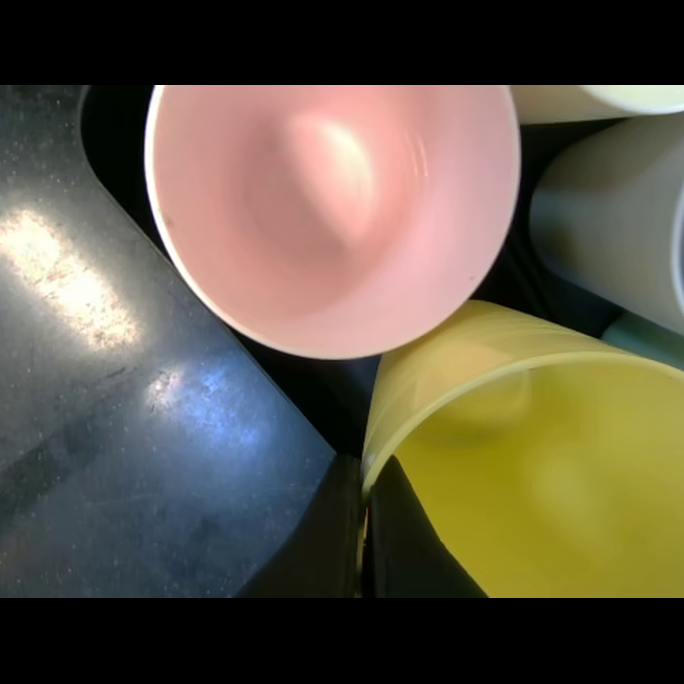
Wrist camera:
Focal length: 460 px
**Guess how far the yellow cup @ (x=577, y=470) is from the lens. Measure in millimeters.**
130

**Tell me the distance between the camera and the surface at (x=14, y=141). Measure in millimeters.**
154

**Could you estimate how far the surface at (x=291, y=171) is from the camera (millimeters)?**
154

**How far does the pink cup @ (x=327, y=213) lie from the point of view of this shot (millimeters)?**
159

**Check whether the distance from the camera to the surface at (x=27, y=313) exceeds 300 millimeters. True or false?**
false

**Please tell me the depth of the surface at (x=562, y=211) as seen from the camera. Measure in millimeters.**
164

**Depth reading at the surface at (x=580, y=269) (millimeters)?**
165

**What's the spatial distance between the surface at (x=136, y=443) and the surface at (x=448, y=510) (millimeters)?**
127

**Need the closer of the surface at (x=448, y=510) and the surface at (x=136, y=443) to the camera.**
surface at (x=448, y=510)

